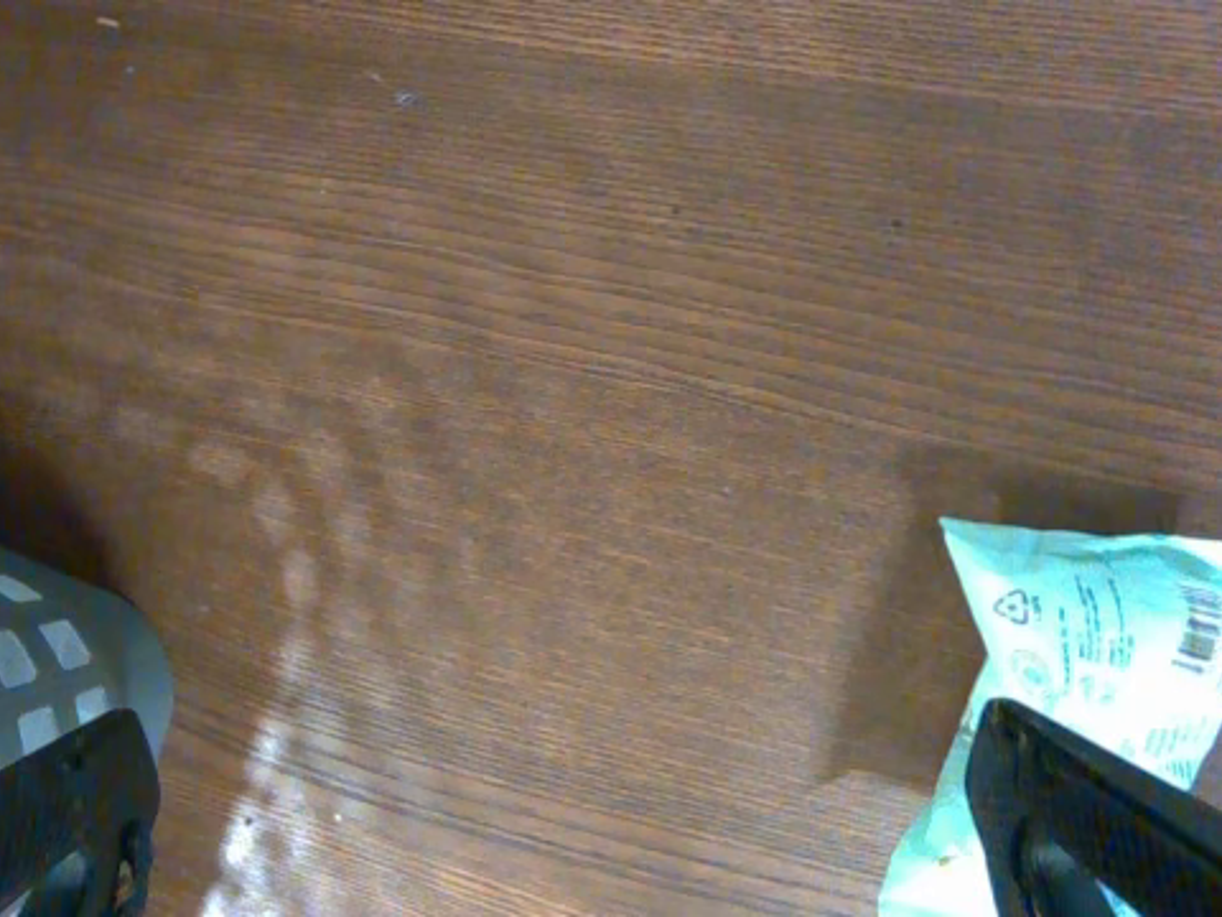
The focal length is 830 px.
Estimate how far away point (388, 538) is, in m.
0.29
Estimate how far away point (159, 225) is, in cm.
30.9
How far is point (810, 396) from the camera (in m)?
0.26
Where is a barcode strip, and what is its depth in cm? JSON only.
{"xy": [1207, 607], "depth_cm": 20.9}
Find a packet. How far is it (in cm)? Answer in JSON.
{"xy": [1121, 622], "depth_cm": 20.6}
